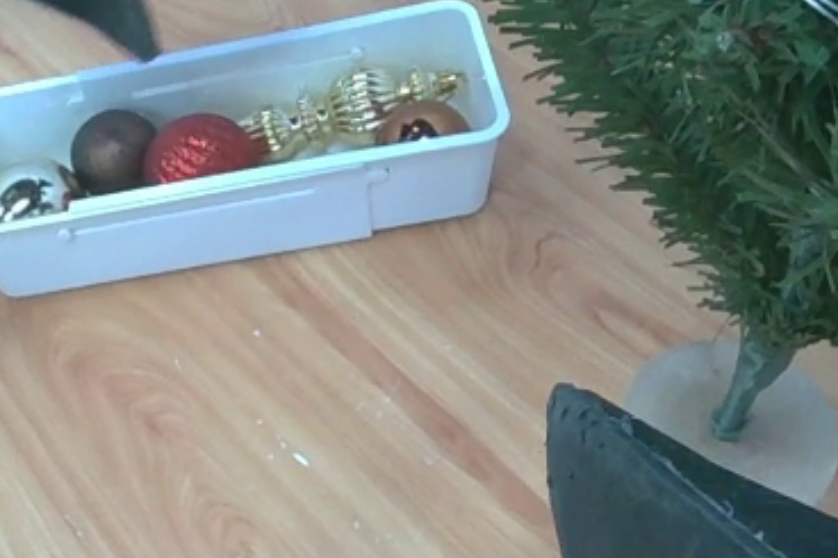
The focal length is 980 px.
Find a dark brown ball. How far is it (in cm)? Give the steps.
Pixel: (112, 137)
Endpoints: (71, 151), (146, 151)
Apparent size = 146 - 71 = 75 px
Real size ≈ 3.8 cm
Distance from the camera = focal length · real size / apparent size = 980 · 3.8 / 75 = 49.7 cm
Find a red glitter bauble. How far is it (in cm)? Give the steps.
Pixel: (201, 144)
Endpoints: (147, 154), (248, 136)
Apparent size = √((248 - 147)² + (154 - 136)²) = 103 px
Real size ≈ 4.9 cm
Distance from the camera = focal length · real size / apparent size = 980 · 4.9 / 103 = 46.6 cm
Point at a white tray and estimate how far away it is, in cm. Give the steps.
Pixel: (315, 201)
Endpoints: (196, 48), (238, 258)
Apparent size = √((238 - 196)² + (258 - 48)²) = 214 px
Real size ≈ 10.9 cm
Distance from the camera = focal length · real size / apparent size = 980 · 10.9 / 214 = 49.9 cm
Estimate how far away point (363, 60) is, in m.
0.50
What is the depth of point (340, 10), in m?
0.59
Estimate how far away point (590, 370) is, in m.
0.42
